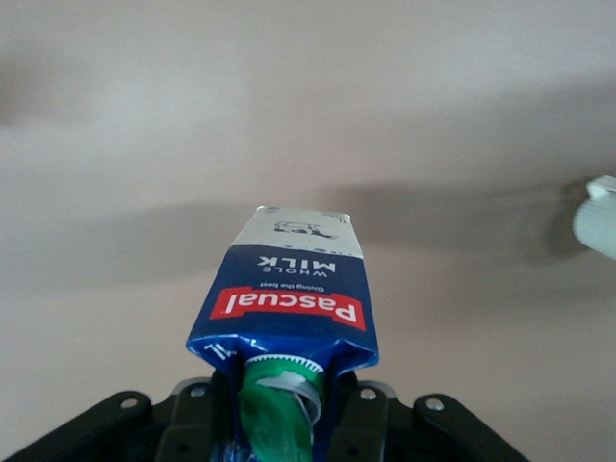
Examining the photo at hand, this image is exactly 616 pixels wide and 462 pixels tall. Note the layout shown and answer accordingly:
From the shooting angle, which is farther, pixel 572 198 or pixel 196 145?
pixel 572 198

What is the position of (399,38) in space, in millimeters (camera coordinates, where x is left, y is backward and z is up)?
(-98, -409, 217)

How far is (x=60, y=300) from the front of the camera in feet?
1.65

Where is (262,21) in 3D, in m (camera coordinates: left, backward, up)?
(0.053, -0.401, 0.231)

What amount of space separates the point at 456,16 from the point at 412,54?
0.06 m

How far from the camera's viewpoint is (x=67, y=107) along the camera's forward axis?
0.43m

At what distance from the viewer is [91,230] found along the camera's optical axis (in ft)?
1.55

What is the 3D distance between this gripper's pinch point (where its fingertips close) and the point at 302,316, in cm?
4.6

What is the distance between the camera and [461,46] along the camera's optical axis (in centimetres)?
41.3

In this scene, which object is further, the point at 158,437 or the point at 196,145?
the point at 196,145

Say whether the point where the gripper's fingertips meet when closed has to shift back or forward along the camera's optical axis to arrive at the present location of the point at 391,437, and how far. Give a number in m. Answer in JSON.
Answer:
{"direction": "back", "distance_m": 0.057}

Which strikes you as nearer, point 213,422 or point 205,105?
point 213,422

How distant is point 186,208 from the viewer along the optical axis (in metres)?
0.47

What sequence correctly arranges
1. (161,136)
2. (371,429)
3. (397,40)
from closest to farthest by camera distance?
(371,429), (397,40), (161,136)

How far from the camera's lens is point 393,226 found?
0.48 meters

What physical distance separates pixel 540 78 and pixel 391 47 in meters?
0.18

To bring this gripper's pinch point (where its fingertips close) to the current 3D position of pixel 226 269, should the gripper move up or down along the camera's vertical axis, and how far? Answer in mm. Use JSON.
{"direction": "up", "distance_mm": 48}

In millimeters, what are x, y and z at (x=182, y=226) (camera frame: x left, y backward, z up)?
(163, -473, 11)

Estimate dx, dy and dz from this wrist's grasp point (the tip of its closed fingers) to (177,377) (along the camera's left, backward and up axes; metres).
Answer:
(0.186, -0.383, -0.148)

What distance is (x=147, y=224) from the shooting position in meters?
0.47

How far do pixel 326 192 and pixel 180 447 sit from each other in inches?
15.53

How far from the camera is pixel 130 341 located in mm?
526

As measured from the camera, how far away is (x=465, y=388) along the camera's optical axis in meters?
0.56

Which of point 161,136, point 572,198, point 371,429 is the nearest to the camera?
point 371,429

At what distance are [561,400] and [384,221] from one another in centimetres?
41.3

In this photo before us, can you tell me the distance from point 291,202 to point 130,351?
320 mm

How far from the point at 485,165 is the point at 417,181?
0.280 feet
